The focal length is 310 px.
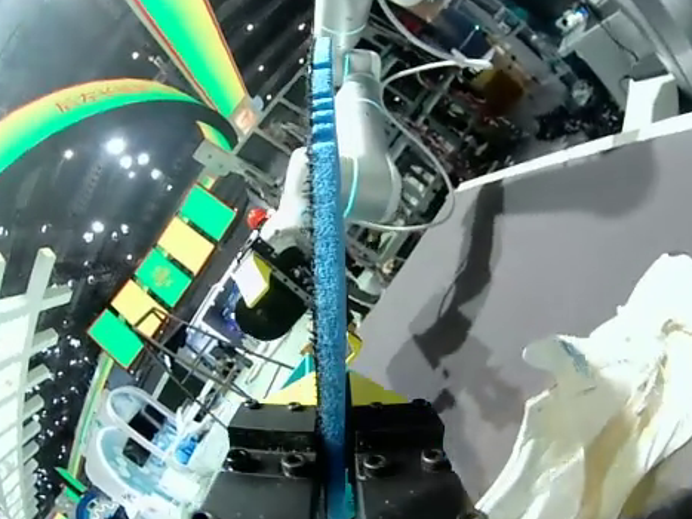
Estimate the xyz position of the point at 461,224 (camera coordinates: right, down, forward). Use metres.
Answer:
(0.295, -0.089, 0.761)

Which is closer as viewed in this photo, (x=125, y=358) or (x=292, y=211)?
(x=292, y=211)

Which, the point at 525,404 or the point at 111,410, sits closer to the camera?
the point at 525,404

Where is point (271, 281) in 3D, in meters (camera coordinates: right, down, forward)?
(-0.078, 0.023, 0.325)

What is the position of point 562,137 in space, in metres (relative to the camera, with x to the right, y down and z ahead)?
(1.551, -0.880, 1.736)

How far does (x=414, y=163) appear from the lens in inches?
106.73

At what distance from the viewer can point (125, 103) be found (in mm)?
3476

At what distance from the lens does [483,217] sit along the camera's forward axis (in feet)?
2.196

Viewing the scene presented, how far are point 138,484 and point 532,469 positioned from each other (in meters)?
5.979

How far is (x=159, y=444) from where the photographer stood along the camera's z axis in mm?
4125

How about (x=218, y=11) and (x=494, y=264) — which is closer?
(x=494, y=264)

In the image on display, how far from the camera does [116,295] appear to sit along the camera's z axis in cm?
592.1

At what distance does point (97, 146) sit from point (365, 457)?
553.5cm

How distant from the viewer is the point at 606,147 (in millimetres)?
358

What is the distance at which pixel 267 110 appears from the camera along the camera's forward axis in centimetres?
214.8

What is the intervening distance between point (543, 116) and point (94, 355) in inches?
347.36

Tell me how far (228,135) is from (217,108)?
0.720 meters

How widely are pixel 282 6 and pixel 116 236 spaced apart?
18.685ft

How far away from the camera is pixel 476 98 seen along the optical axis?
237.0 centimetres

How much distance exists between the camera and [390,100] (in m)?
2.341

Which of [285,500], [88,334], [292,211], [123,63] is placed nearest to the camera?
[285,500]

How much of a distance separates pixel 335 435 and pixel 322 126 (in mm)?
83

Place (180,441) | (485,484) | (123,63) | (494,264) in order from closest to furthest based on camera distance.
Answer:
1. (485,484)
2. (494,264)
3. (123,63)
4. (180,441)
